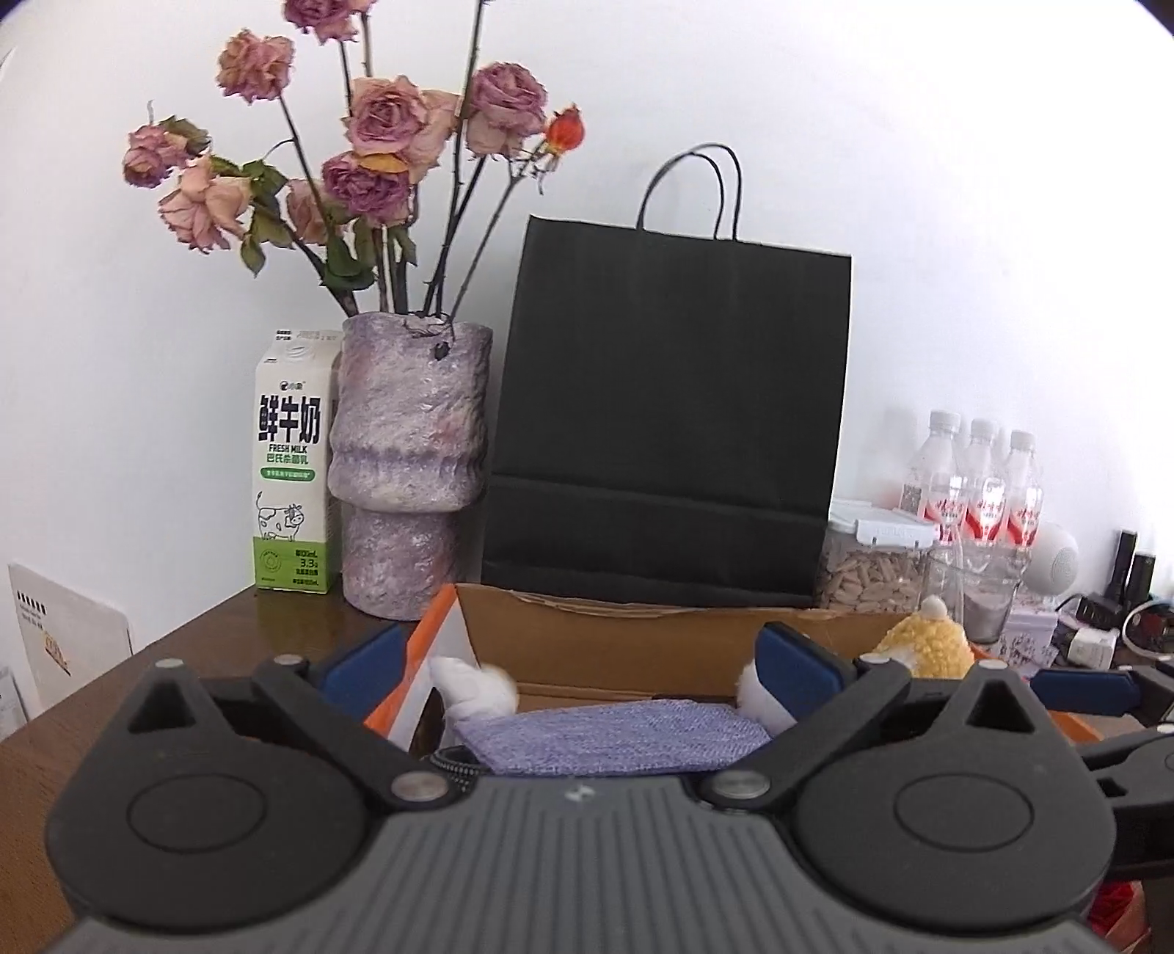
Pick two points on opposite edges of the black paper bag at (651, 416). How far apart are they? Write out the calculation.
Actual size ≈ 25.0 cm
Opposite edges: (500, 398), (838, 440)
Size in pixels = √((838 − 500)² + (440 − 398)²) = 341 px
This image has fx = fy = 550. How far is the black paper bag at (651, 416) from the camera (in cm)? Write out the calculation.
Depth = focal length × actual size / size in pixels = 550 × 25.0 / 341 = 40.3 cm
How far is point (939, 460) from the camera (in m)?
0.444
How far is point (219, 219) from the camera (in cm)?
28.2
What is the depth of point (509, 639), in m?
0.329
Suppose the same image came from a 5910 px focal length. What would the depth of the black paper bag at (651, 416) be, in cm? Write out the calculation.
Depth = focal length × actual size / size in pixels = 5910 × 25.0 / 341 = 433.3 cm
